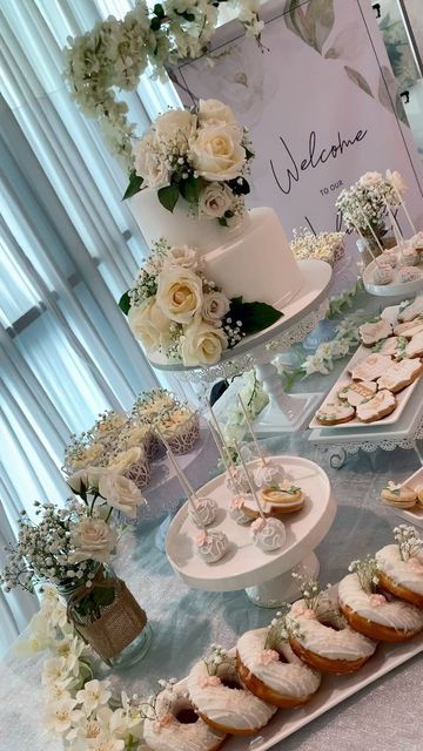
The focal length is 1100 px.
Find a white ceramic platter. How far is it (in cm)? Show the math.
Location: (289, 317)
Opposite edges: (160, 369), (331, 275)
Size in pixels = √((331 − 160)² + (369 − 275)²) = 195 px
Real size ≈ 31.5 cm
Depth = focal length × real size / size in pixels = 1100 × 31.5 / 195 = 177.7 cm
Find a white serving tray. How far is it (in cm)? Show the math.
Location: (240, 536)
Opposite edges: (175, 570), (331, 494)
Size in pixels = √((331 − 175)² + (570 − 494)²) = 174 px
Real size ≈ 24.2 cm
Depth = focal length × real size / size in pixels = 1100 × 24.2 / 174 = 153.0 cm
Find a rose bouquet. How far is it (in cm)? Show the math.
Location: (188, 309)
Opposite edges: (134, 285), (255, 332)
Size in pixels = √((255 − 134)² + (332 − 285)²) = 130 px
Real size ≈ 20.0 cm
Depth = focal length × real size / size in pixels = 1100 × 20.0 / 130 = 169.2 cm
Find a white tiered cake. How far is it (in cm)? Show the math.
Location: (228, 248)
Opposite edges: (131, 202), (302, 283)
Size in pixels = √((302 − 131)² + (283 − 202)²) = 189 px
Real size ≈ 30.5 cm
Depth = focal length × real size / size in pixels = 1100 × 30.5 / 189 = 177.5 cm
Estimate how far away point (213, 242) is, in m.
1.773
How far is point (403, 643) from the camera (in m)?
1.406
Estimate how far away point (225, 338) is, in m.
1.690
